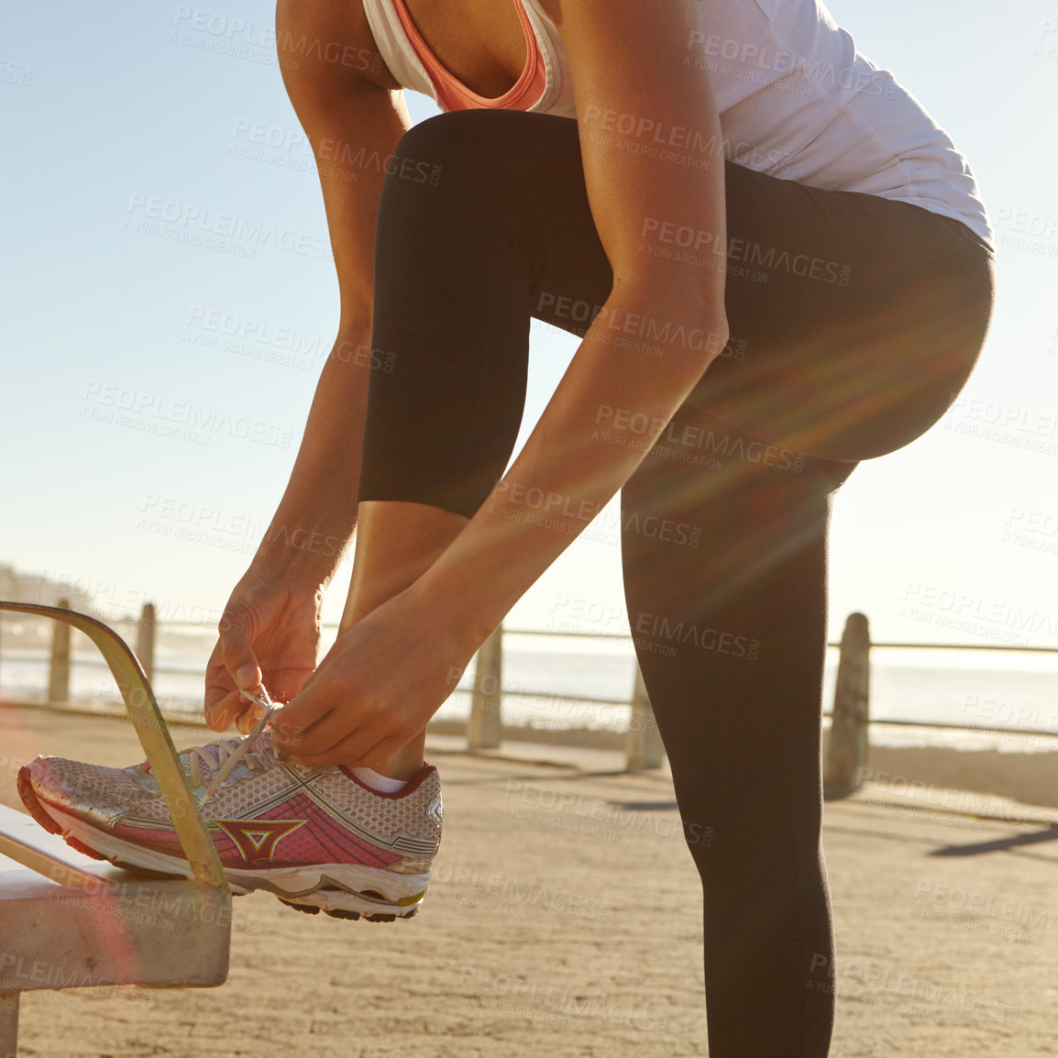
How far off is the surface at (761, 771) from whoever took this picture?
I'd say 1186 millimeters.
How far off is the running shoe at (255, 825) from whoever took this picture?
I'd say 1012 millimeters.
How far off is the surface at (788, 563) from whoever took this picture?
I'd say 1206 millimeters.
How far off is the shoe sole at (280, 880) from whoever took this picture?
I'd say 1019 millimeters.
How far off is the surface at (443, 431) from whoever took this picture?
I'd say 1017 millimeters.
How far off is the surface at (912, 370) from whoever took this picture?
I'd say 1179 millimeters.
